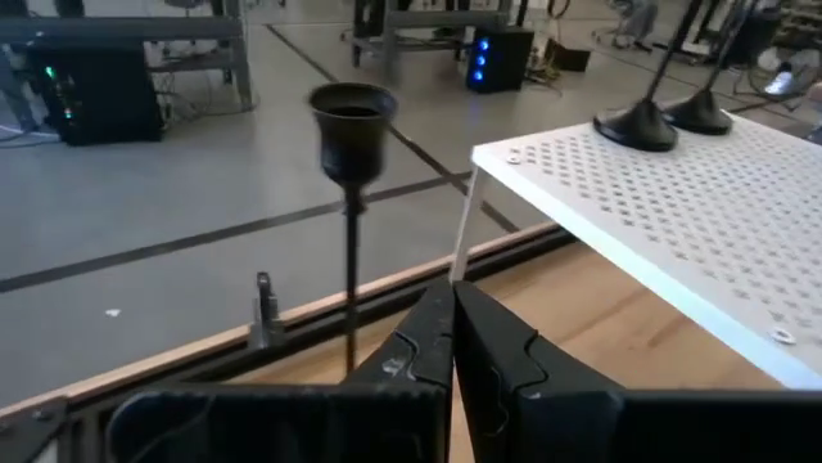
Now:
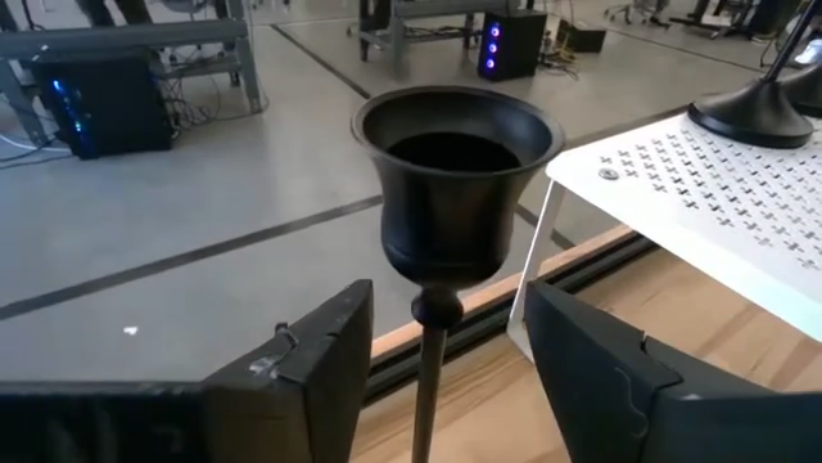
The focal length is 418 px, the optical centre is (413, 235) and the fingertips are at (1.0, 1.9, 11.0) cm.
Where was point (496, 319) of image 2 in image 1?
[427, 285]
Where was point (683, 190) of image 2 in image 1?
[566, 175]
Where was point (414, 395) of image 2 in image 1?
[343, 344]
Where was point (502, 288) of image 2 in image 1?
[436, 262]
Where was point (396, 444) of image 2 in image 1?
[326, 376]
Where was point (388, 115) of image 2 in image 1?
[327, 94]
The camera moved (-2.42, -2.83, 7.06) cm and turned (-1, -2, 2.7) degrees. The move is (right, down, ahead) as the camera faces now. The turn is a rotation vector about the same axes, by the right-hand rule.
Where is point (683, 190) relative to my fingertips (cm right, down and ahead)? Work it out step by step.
Match in image 1: (566, 175)
Lens distortion: small
With the camera's turn undone = (566, 175) rotated by (1, 2, -2.7) degrees = (580, 159)
Disparity in x = 580 − 683 = -103 px
Pixels from centre = 580 − 413 = 167 px
Depth = (focal length × move right − pixels from centre × move ahead) / disparity = (418 × (-2.42) − 167 × 7.06) / (-103) = (-1011.56 − 1179.02) / (-103) = -2190.58 / (-103) = 21.3 cm
Right of the camera = (x − centre x) × depth / focal length = (683 − 413) × 21.3 / 418 = 13.8 cm
Down from the camera = (y − centre y) × depth / focal length = (190 − 235) × 21.3 / 418 = -2.3 cm
Offset = (right, down, depth) − fingertips = (13.8, -2.3, 21.3) − (1.0, 1.9, 11.0) = (12.8, -4.2, 10.3) cm
Would closing now pinch that exact spot? no
